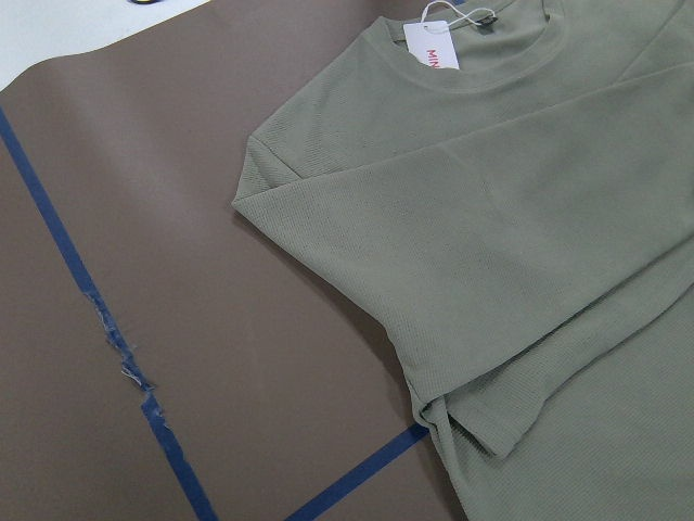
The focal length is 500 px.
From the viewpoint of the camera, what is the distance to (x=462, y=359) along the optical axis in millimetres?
333

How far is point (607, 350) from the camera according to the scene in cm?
34.6

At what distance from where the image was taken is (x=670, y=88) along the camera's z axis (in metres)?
0.44

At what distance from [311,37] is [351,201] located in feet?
0.55

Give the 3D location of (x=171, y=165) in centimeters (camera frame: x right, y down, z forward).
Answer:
(-13.5, -7.6, 38.9)

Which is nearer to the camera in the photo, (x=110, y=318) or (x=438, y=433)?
(x=438, y=433)

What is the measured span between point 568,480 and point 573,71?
33.6 cm

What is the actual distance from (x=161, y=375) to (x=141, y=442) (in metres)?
0.04

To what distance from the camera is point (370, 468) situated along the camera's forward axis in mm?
313

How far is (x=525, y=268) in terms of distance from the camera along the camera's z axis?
14.41 inches

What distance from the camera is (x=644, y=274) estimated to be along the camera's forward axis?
1.207 feet

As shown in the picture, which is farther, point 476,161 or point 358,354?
point 476,161

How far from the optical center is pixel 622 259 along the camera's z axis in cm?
37.1

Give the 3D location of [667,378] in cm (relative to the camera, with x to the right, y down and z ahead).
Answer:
(21.7, 7.8, 34.1)

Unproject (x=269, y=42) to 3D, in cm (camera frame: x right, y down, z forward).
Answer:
(-6.8, -19.3, 44.1)

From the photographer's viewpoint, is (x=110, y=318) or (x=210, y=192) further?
(x=210, y=192)

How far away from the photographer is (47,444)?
12.23 inches

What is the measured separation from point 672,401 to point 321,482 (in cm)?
23.8

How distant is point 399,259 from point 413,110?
0.449 ft

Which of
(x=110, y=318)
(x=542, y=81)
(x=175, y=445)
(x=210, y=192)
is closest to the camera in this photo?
(x=175, y=445)

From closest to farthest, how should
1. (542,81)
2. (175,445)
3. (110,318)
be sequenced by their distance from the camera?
(175,445) → (110,318) → (542,81)

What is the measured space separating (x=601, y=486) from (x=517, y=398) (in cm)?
7.1

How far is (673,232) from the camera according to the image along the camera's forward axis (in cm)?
38.2
